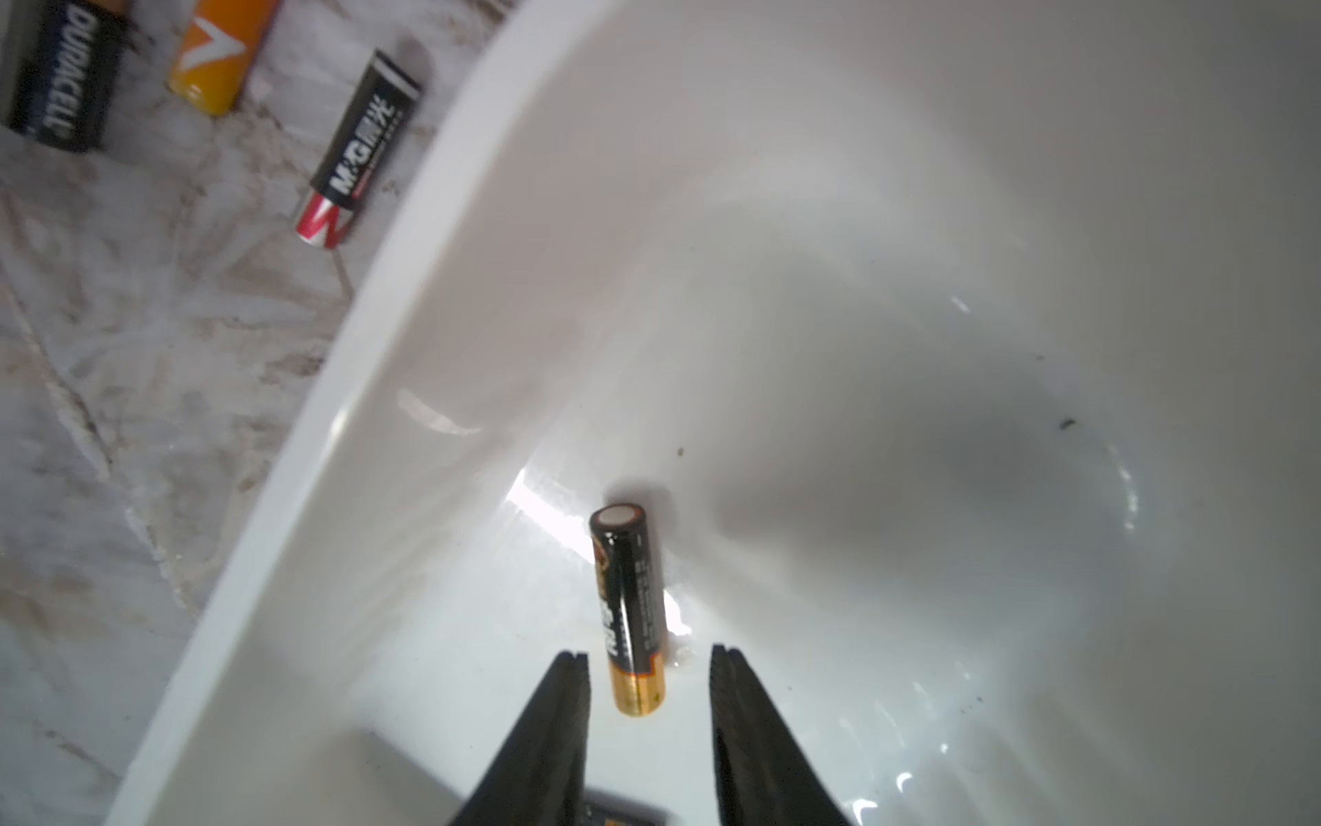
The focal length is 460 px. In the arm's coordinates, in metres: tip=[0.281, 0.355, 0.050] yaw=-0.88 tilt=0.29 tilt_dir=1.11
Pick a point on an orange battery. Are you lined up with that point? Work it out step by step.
Orange battery: at (222, 38)
Going straight down, the gripper lands at: (664, 606)
Offset right in the picture ≈ -0.095 m
Offset up in the picture ≈ 0.122 m
Picture right, in the arm's axes = (cos(yaw), sin(yaw)) = (cos(-0.88), sin(-0.88)) = (0.637, -0.771)
Picture up, in the arm's axes = (-sin(yaw), cos(yaw)) = (0.771, 0.637)
Move = offset right × picture right + offset up × picture up = -0.095 × (0.637, -0.771) + 0.122 × (0.771, 0.637) = (0.034, 0.151) m
Goal = tip + move = (0.281, 0.355) + (0.034, 0.151) = (0.315, 0.506) m
Distance to move = √(0.034² + 0.151²) = 0.155 m
Lined up (within 0.02 m)? 0.155 ≥ 0.02, so no
